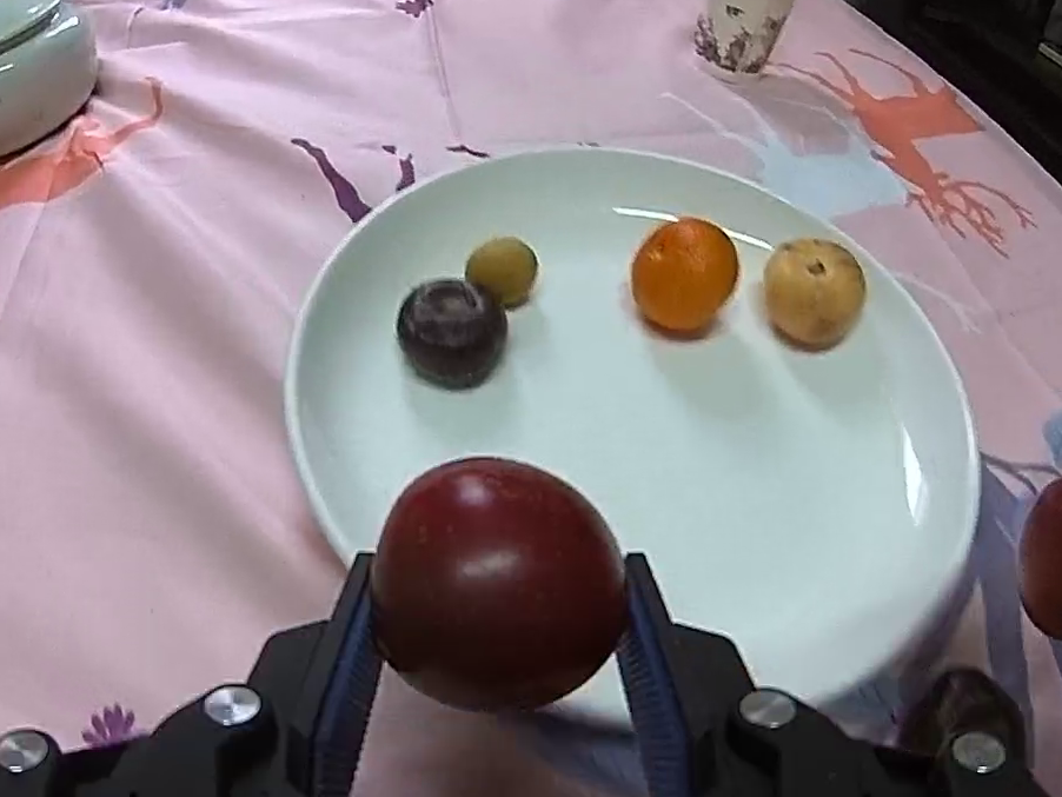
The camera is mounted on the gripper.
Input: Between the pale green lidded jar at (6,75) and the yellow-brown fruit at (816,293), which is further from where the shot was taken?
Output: the pale green lidded jar
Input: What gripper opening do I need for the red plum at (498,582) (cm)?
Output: Around 4 centimetres across.
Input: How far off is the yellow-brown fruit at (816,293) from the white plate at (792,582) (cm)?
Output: That's roughly 12 centimetres.
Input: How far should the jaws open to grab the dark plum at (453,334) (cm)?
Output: Something like 4 centimetres.
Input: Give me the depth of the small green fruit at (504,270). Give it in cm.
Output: Approximately 28 centimetres.
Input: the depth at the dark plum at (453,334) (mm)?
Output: Looks like 257 millimetres.
